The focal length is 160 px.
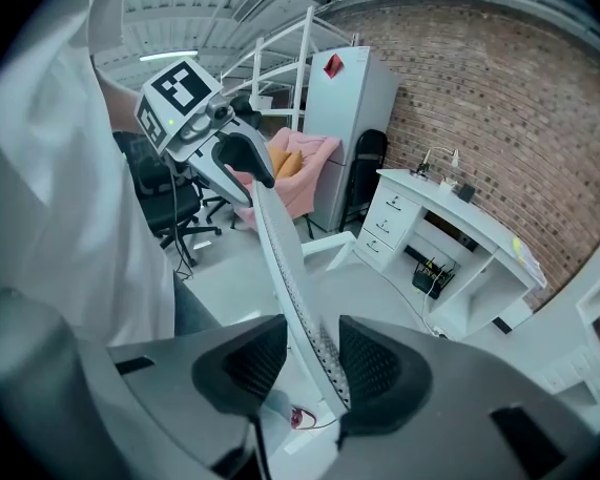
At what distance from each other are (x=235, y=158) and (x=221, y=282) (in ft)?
3.365

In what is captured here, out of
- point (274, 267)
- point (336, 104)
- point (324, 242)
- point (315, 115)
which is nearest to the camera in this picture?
point (274, 267)

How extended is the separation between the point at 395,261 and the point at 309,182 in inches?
41.91

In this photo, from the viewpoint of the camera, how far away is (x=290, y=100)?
75.36 inches

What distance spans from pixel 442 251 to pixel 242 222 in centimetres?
188.7

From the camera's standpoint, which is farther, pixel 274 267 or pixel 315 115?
pixel 315 115

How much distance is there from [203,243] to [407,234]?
1.644 m

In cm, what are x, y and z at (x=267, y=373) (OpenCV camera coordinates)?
(-2.0, 7.6, 7.4)

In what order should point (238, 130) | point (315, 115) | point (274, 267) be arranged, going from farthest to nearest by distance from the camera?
point (315, 115) → point (238, 130) → point (274, 267)

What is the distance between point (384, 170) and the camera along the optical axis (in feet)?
3.061

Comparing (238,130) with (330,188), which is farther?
(330,188)

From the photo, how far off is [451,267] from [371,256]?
29.92 inches

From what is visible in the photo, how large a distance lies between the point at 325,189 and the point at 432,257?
117.8cm

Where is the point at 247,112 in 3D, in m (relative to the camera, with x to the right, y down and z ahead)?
(-0.527, -1.209, 1.251)

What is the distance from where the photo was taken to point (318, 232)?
59.81 inches

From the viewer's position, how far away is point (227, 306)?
0.925 metres

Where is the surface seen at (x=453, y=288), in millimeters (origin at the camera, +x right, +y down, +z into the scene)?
(1068, 347, 793)

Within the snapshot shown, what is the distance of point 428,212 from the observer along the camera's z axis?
1133 mm

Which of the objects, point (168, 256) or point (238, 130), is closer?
point (238, 130)

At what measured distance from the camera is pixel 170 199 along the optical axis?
100.4 centimetres

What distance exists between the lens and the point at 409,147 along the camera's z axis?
42.59 inches

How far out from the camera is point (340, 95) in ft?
2.725

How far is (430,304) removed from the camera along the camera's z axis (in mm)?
976
